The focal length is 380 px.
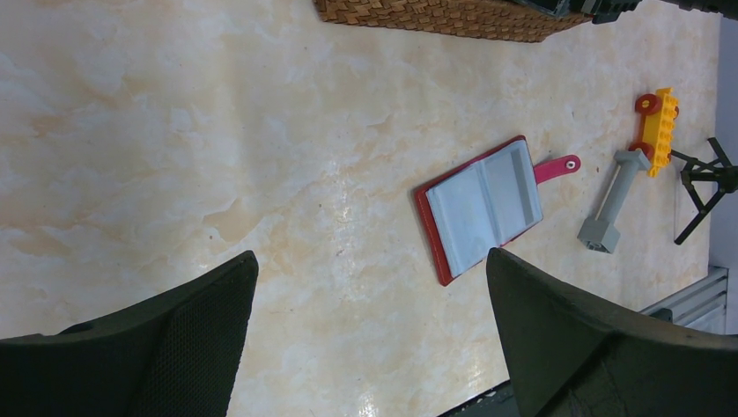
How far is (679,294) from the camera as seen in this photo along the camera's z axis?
0.626 m

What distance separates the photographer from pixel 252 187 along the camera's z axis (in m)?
0.289

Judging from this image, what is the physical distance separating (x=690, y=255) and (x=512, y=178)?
47.1 centimetres

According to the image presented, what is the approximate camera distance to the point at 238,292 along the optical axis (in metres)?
0.126

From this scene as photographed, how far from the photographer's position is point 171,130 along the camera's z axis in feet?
0.853

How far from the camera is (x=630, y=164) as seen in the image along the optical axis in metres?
0.485

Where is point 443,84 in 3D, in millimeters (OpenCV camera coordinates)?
(71, -118, 360)

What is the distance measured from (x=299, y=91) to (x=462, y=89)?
0.165 meters

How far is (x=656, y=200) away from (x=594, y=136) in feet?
0.612

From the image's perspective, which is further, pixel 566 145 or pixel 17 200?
pixel 566 145

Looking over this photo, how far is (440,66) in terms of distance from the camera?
35.6 centimetres

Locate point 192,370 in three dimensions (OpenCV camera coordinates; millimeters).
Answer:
(-44, 40, 94)

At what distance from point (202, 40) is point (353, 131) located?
0.129 meters

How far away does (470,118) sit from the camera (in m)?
0.379

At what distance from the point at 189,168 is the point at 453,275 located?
25.6cm

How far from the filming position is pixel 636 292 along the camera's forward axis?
1.845ft

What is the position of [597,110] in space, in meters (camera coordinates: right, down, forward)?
(0.289, -0.124, 0.473)

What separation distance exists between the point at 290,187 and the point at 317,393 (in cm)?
18.2

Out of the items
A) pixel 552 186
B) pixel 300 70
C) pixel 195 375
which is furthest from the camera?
pixel 552 186

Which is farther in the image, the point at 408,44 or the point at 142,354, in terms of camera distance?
the point at 408,44

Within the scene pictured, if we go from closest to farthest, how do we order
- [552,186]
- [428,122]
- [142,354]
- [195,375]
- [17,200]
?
1. [142,354]
2. [195,375]
3. [17,200]
4. [428,122]
5. [552,186]

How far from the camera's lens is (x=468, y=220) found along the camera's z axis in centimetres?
37.7

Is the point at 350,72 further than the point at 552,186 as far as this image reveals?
No
